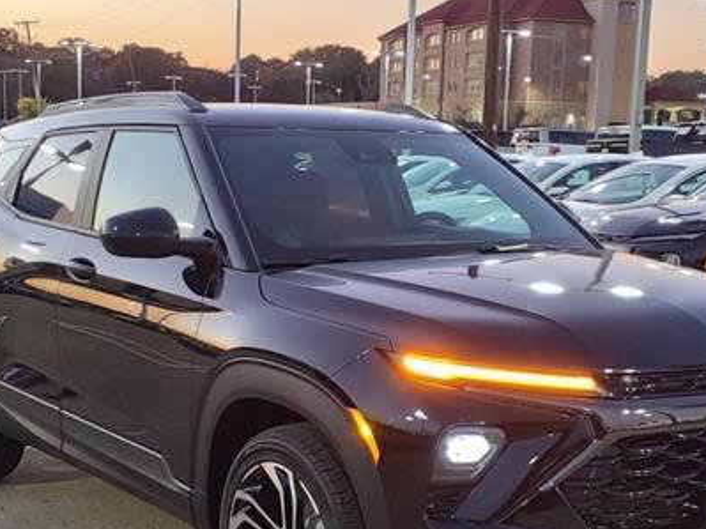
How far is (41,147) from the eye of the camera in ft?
16.3

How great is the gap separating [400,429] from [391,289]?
57 cm

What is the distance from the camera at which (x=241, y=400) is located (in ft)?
10.7

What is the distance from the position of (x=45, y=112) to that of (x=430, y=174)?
2048mm

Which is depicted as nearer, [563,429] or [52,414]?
[563,429]

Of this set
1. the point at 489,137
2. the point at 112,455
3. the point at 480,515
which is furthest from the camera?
the point at 489,137

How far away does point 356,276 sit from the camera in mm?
3321

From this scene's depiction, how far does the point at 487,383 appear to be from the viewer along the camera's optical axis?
2.69 m

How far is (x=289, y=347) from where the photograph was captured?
307cm

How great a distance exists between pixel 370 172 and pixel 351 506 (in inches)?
64.1

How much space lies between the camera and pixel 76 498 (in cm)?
498

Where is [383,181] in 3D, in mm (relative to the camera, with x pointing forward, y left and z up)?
(4136, -116, 319)

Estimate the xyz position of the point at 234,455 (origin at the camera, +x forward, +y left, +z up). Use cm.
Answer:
(346, 38, -62)

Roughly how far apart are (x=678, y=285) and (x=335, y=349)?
1118 mm

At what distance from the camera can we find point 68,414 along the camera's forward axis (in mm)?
4250

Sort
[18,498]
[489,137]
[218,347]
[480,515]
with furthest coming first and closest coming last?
[489,137] > [18,498] > [218,347] > [480,515]

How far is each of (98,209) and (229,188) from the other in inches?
32.7

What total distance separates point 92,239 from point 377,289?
1507 millimetres

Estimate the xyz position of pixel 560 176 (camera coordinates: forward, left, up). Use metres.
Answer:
(16.06, -3.10, 1.32)

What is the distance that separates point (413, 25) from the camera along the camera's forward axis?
91.5 feet

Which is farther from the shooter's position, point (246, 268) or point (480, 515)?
point (246, 268)

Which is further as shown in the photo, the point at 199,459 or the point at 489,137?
the point at 489,137

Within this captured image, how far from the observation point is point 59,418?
170 inches
